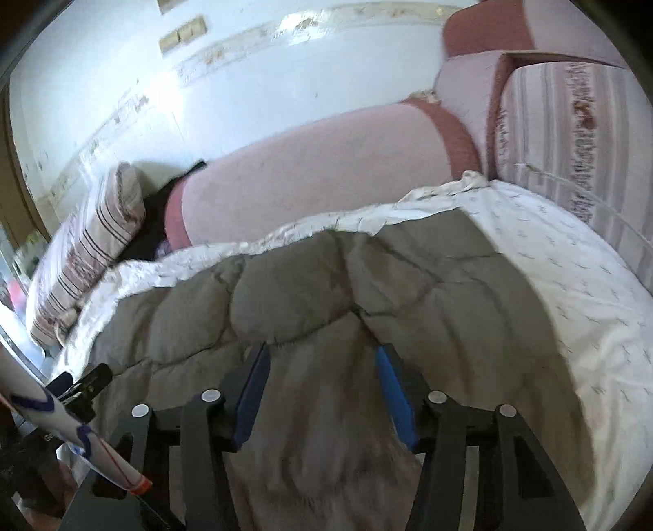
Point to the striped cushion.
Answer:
(571, 135)

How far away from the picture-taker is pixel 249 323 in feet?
0.588

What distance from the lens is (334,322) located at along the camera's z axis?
0.166 metres

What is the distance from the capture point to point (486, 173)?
481mm

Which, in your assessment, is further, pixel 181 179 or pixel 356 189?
pixel 181 179

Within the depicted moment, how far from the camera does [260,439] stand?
0.123 meters

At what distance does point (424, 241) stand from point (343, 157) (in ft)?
1.169

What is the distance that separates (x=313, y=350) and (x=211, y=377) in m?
0.078

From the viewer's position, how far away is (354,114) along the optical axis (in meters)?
0.523

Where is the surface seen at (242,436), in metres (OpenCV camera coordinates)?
(-0.026, 0.051, 0.069)

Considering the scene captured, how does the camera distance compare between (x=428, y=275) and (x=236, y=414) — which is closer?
(x=236, y=414)

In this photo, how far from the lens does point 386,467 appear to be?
0.100 m

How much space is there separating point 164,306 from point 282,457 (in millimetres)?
175

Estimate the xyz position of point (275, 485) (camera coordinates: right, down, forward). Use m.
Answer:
(-0.026, 0.111, 0.102)

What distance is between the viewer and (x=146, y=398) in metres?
0.157

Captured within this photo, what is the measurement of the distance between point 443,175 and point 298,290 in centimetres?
47.5

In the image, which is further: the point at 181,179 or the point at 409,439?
the point at 181,179

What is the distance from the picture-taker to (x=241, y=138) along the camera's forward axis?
0.671m
